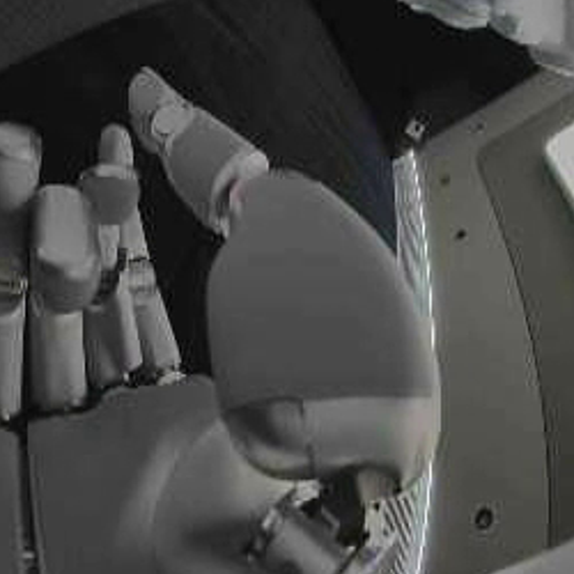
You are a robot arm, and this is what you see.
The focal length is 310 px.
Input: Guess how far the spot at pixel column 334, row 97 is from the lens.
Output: 232 centimeters.
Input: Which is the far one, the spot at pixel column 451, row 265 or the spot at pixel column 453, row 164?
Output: The spot at pixel column 453, row 164.
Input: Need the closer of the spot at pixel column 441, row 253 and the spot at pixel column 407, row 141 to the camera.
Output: The spot at pixel column 441, row 253.
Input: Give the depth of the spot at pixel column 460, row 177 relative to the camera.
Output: 246 centimeters.
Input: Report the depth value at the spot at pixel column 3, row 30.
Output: 15 centimeters.
